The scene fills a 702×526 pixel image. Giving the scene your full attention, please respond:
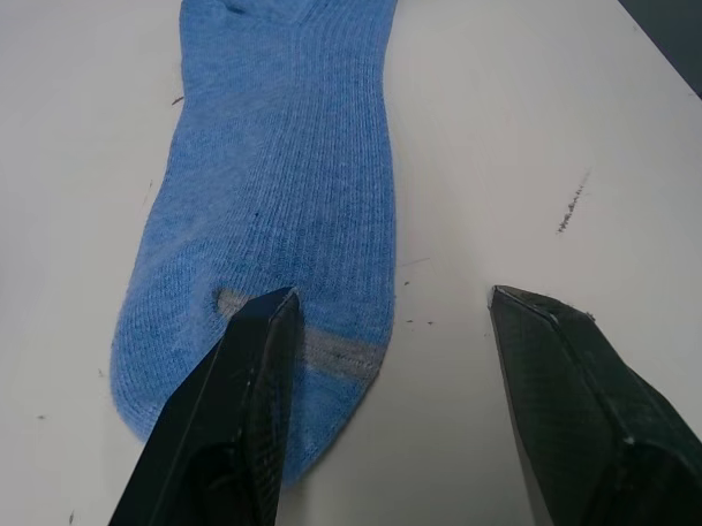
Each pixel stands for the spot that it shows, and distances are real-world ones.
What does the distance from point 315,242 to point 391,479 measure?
52mm

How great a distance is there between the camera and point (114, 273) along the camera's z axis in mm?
132

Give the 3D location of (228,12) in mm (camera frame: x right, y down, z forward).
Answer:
(-48, -99, 178)

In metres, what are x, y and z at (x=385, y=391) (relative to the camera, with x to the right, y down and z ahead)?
(0.007, 0.027, 0.096)

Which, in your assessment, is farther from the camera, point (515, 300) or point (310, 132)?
point (310, 132)

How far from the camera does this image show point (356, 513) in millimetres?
85

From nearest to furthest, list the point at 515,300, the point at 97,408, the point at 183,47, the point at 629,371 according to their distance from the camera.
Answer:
the point at 629,371
the point at 515,300
the point at 97,408
the point at 183,47

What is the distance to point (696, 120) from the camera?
117 mm

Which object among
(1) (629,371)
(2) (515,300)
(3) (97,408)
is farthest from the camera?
(3) (97,408)

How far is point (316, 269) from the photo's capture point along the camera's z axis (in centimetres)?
10.2

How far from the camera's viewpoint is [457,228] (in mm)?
115

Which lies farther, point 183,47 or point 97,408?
point 183,47

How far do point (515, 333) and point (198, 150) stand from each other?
10.6 centimetres

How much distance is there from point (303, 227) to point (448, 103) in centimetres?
6.7

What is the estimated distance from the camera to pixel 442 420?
90 mm

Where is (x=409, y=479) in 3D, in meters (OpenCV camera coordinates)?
(0.011, 0.041, 0.086)

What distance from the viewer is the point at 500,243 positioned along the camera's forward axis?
11.0 cm

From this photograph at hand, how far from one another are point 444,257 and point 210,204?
0.06 m

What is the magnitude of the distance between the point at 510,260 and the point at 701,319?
0.04m

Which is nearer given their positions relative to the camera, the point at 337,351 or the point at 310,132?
the point at 337,351

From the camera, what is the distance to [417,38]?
0.16 m

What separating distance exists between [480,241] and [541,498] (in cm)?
5.6

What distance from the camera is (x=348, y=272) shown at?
102mm
